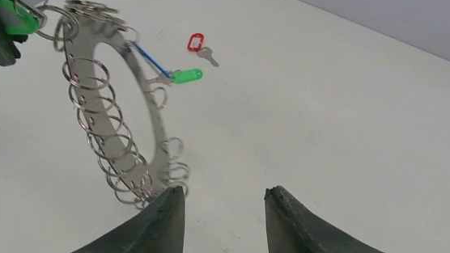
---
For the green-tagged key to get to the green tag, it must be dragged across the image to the left.
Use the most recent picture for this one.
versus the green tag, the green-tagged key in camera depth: farther
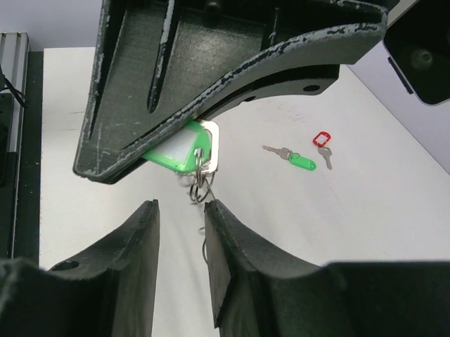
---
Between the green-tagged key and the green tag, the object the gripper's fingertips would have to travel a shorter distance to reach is the green tag.
